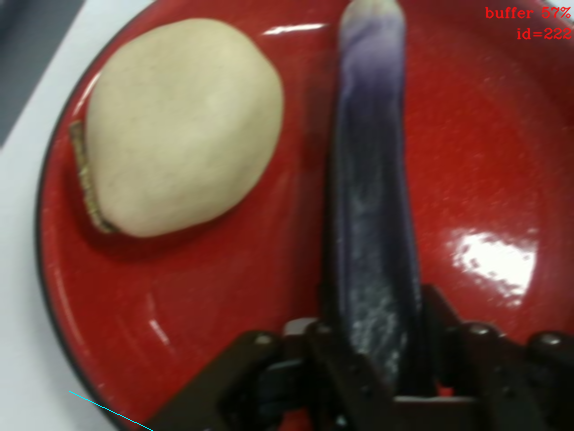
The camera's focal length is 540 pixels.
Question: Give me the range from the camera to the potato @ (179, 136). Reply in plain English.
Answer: It's roughly 191 millimeters from the lens.

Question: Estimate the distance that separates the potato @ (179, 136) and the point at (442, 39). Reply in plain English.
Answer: The distance is about 145 millimeters.

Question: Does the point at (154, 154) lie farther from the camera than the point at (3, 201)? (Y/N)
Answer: N

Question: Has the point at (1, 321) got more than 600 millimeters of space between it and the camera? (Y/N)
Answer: N

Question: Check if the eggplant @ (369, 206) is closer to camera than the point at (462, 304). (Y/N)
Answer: Y

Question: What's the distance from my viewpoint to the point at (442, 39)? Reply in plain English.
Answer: Roughly 263 millimeters from the viewpoint.

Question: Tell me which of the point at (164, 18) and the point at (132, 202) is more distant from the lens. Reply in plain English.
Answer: The point at (164, 18), it's more distant.

